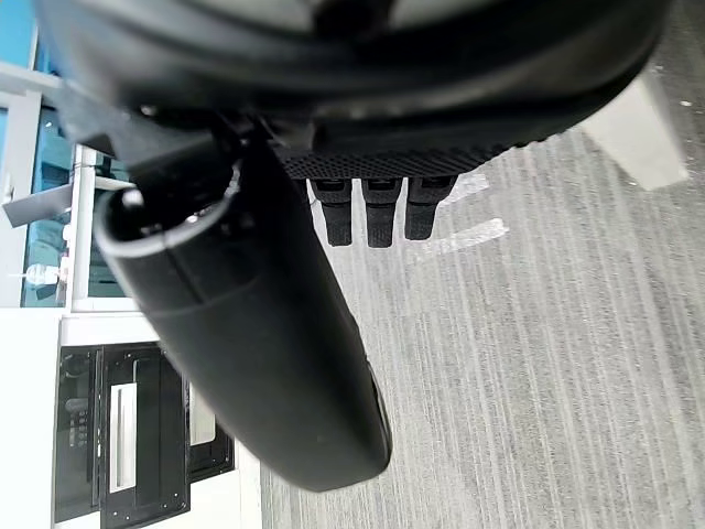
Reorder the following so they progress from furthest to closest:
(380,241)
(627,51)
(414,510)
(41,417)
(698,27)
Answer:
(41,417)
(414,510)
(698,27)
(380,241)
(627,51)

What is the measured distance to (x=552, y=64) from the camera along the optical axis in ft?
0.145

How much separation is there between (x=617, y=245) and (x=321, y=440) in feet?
2.108

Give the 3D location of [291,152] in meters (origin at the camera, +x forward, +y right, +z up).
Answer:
(0.064, -0.013, 0.023)

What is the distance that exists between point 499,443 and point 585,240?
428mm

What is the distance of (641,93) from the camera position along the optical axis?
262 mm

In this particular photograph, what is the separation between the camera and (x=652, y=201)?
50.2 centimetres

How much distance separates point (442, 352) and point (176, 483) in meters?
0.902

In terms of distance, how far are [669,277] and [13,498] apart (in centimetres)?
172.4

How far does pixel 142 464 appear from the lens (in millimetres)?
965

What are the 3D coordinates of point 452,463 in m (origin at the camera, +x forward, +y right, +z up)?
(0.753, 0.214, -0.436)

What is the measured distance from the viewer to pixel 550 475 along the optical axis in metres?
0.599

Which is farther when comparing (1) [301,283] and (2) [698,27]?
(2) [698,27]

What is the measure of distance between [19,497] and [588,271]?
5.377 ft

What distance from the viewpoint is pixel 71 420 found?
1.110 meters

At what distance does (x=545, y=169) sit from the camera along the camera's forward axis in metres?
0.623

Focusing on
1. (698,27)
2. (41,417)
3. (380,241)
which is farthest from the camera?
(41,417)

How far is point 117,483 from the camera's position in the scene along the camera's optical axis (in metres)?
0.918

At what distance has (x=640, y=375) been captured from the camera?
507 mm

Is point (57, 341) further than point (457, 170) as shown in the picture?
Yes

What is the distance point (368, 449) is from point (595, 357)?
2.082 feet

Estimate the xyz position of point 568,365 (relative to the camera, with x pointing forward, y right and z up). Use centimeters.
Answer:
(58.3, 37.2, -16.6)

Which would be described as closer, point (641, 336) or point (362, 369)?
point (362, 369)
